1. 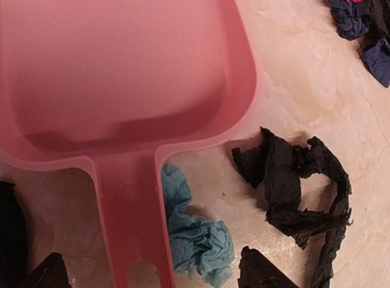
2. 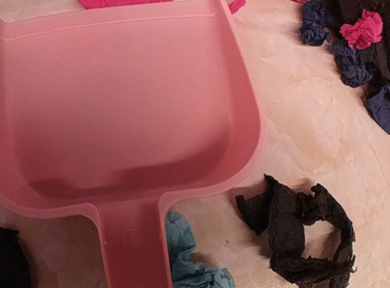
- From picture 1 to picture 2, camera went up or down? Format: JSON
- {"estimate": "up"}
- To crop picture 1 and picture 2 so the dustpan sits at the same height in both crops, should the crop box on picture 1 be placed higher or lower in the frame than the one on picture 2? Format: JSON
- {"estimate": "higher"}
